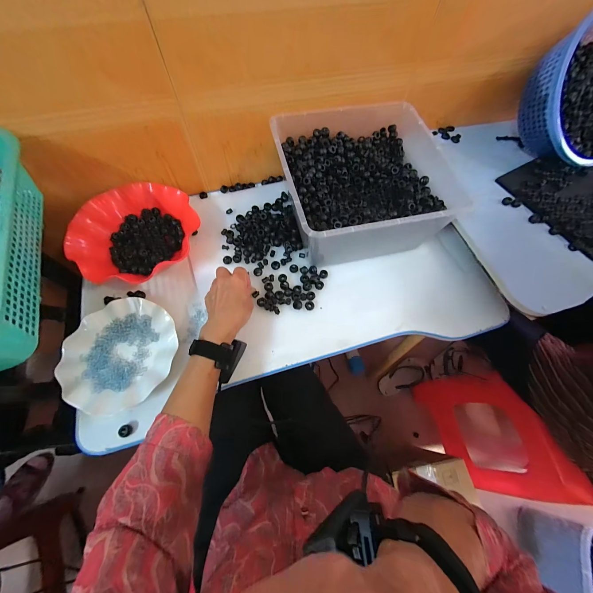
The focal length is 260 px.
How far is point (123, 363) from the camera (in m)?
0.414
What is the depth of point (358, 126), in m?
0.446
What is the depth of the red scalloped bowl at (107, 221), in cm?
50.2
